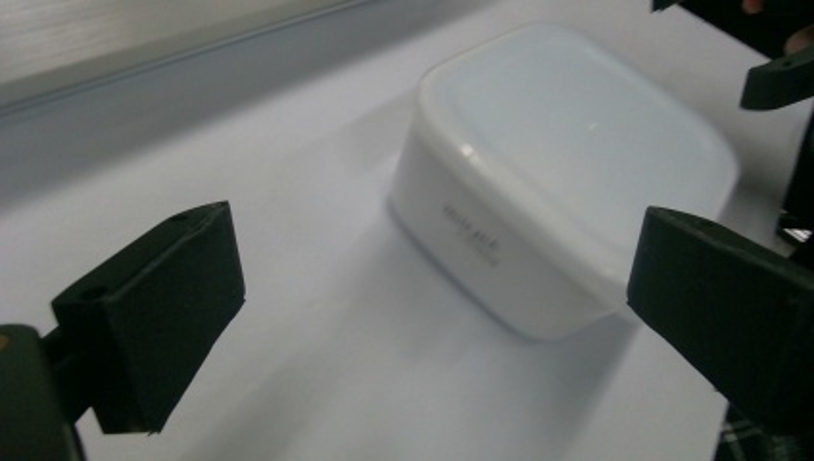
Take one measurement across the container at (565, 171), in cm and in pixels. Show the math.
Actual span ~ 12.8 cm
Edges: (446, 271), (641, 76)
Span in the image = sqrt((641 - 446)**2 + (271 - 76)**2) = 276 px
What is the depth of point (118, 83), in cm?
19.3
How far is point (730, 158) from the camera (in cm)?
17.5
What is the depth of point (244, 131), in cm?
19.9
